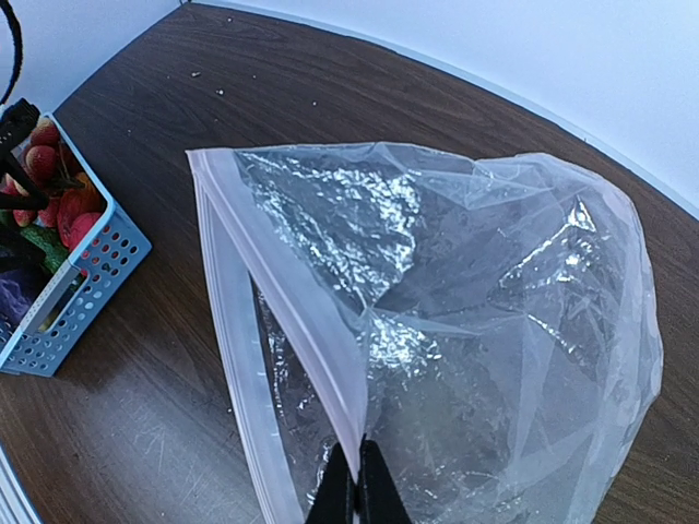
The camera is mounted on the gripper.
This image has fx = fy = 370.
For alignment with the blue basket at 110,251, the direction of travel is left.
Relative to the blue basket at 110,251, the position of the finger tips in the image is lower.
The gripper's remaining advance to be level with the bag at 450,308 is 7 inches.
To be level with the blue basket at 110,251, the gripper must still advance 8 inches.
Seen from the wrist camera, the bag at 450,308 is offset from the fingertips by 3 inches right.
